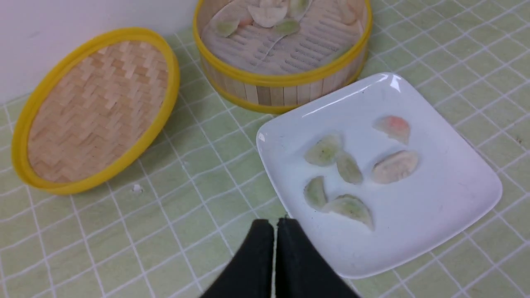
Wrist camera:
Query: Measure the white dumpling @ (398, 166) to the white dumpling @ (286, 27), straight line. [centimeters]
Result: 26.9
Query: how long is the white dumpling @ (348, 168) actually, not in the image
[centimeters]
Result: 4.5
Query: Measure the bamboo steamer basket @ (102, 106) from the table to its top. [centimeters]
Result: 8.2
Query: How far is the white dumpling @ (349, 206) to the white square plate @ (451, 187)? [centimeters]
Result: 12.9
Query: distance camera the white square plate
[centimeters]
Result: 45.2
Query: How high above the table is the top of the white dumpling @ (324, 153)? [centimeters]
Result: 2.7
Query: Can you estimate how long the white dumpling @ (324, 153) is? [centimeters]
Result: 5.0
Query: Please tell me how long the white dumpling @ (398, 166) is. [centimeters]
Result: 6.7
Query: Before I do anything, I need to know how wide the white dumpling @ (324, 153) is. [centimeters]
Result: 3.2
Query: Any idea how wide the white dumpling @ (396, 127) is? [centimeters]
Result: 4.7
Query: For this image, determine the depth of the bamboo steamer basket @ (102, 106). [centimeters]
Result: 54.2
